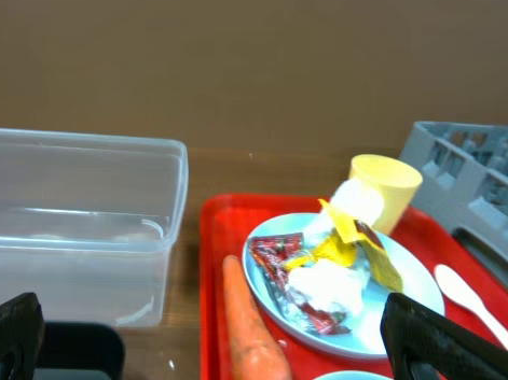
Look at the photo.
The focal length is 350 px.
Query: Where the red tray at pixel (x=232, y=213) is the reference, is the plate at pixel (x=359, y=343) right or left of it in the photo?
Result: right
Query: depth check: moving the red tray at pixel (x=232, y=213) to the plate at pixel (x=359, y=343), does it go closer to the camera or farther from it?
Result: closer
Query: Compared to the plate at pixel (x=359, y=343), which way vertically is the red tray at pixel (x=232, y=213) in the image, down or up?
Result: up
